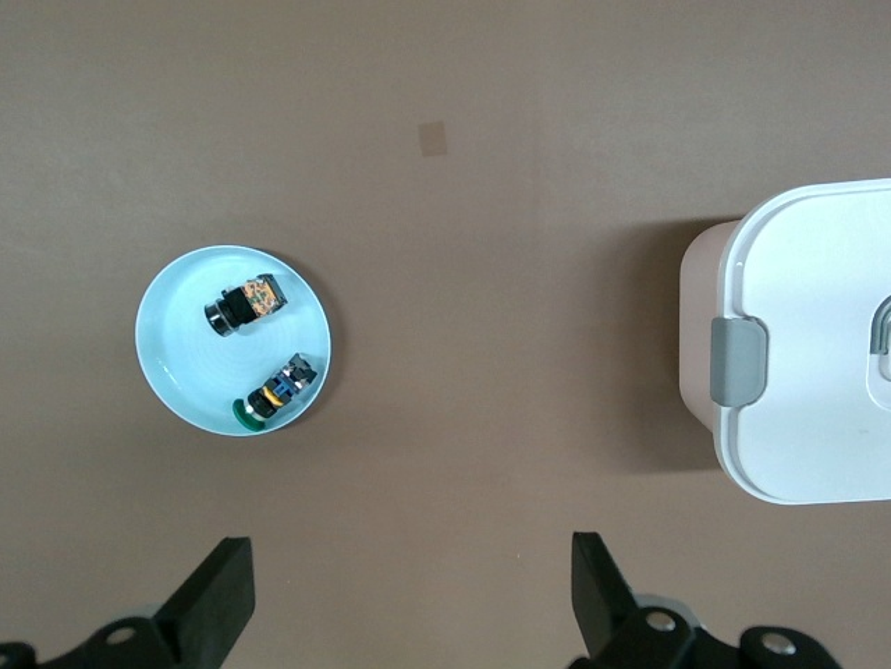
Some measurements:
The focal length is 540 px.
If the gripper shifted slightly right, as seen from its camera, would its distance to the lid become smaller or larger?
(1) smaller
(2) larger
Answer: 1
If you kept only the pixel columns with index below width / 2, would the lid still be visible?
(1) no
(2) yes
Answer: 1
